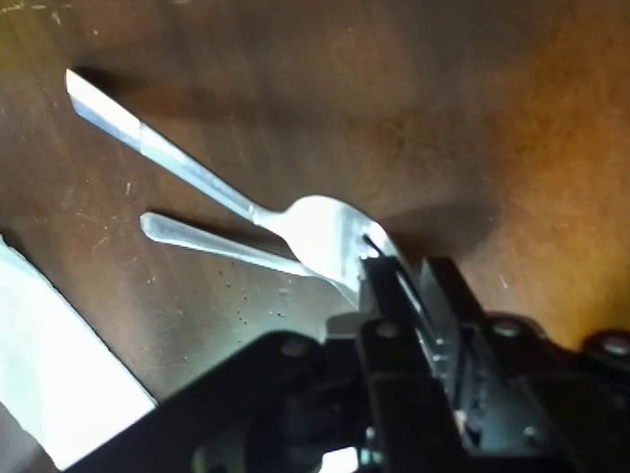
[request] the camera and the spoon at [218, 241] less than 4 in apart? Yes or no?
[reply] No.
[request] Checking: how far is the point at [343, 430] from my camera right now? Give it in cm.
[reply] 12.5 cm.
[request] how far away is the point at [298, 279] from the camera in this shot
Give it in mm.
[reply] 260 mm.
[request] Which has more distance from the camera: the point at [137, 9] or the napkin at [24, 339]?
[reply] The napkin at [24, 339].
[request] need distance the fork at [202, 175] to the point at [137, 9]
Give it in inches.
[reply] 2.5 in.
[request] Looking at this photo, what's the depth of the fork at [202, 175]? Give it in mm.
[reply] 253 mm.
